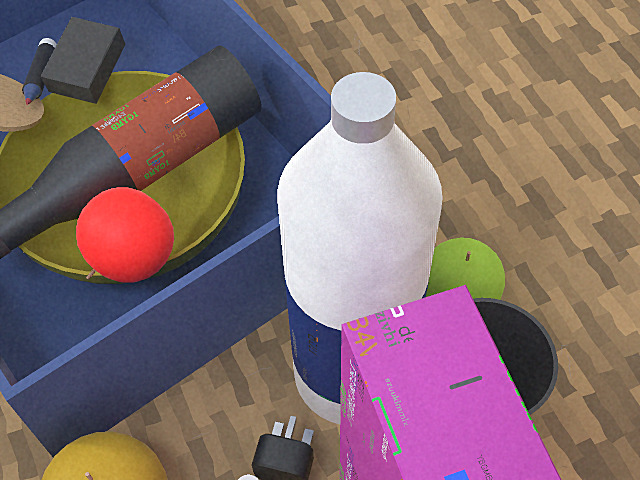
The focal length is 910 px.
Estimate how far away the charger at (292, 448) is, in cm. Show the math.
True span ≈ 3.8 cm
Edges: (256, 448), (312, 448)
Apparent span = 312 − 256 = 56 px
Depth = focal length × true span ÷ apparent span = 910 × 3.8 ÷ 56 = 61.8 cm
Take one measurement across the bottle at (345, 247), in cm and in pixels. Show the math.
True span ≈ 8.4 cm
Edges: (283, 254), (435, 239)
Apparent span = √((435 − 283)² + (254 − 239)²) = 153 px
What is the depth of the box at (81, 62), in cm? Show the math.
True span ≈ 6.5 cm
Edges: (65, 95), (101, 24)
Apparent span = √((101 − 65)² + (95 − 24)²) = 80 px
Depth = focal length × true span ÷ apparent span = 910 × 6.5 ÷ 80 = 73.9 cm
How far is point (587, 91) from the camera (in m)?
0.822
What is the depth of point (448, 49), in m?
0.852
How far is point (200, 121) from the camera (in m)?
0.671
